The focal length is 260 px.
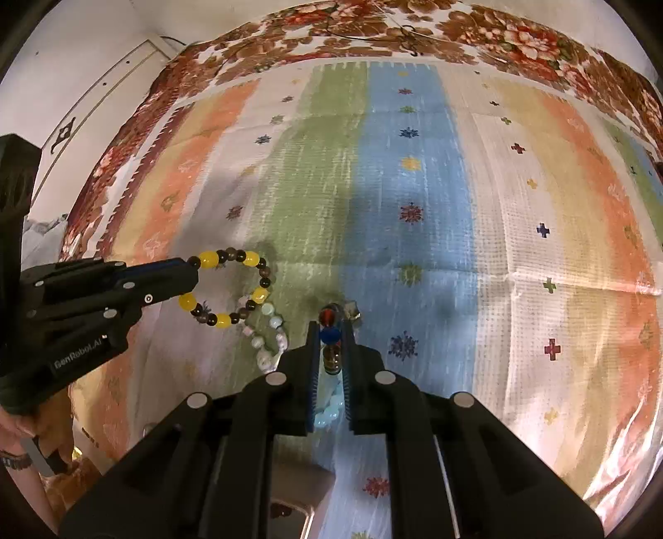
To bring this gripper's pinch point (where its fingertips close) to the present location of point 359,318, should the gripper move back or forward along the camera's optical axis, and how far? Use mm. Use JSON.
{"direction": "forward", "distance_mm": 69}

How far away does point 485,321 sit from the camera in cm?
17.2

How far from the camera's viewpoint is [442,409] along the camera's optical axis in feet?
0.218

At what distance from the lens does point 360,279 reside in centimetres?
20.9

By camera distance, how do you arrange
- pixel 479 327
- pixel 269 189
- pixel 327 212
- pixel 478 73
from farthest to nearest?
pixel 478 73, pixel 269 189, pixel 327 212, pixel 479 327

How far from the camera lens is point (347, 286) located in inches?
8.24

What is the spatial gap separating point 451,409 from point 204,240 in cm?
27.9

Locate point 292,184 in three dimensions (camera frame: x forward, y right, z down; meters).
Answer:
(0.264, -0.042, -0.091)

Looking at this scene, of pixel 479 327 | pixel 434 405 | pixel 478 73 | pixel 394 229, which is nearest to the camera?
pixel 434 405

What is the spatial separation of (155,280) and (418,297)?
0.600ft

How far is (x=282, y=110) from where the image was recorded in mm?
331

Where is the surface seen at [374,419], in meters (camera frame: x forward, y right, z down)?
(0.067, 0.013, 0.046)

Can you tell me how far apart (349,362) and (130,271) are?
133 millimetres

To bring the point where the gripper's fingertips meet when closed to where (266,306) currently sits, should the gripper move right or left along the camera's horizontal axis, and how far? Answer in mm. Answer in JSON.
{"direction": "left", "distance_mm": 58}

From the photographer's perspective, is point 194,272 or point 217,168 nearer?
point 194,272

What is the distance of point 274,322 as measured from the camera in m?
0.208

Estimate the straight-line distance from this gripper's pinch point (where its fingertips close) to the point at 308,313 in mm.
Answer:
82

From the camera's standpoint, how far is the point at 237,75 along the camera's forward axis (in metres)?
0.445

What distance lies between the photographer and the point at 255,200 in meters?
0.267

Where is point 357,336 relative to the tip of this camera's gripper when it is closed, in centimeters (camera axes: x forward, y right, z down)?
(6.4, 1.9, 1.6)

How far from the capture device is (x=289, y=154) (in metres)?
0.283

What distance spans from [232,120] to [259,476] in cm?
45.5

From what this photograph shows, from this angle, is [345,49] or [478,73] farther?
[345,49]

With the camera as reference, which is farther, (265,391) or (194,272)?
(194,272)

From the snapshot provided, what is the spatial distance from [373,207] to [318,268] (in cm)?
7.7

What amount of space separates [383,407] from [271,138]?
335 mm

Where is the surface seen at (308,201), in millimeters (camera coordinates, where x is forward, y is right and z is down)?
(251, -24, -68)
